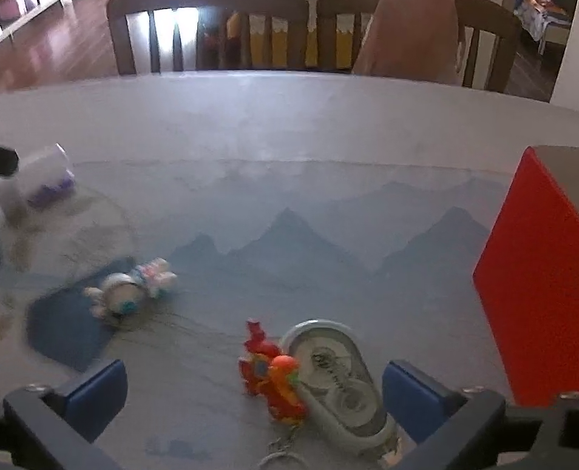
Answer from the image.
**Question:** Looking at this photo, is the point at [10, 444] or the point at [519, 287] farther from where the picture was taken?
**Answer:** The point at [519, 287].

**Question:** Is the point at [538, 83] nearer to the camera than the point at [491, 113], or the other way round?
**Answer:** The point at [491, 113].

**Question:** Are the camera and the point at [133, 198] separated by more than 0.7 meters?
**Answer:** No.

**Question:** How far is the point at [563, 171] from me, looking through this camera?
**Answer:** 0.226 meters.

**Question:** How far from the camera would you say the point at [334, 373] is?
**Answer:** 0.220 meters.

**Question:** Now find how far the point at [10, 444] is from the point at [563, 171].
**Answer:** 0.276 meters.

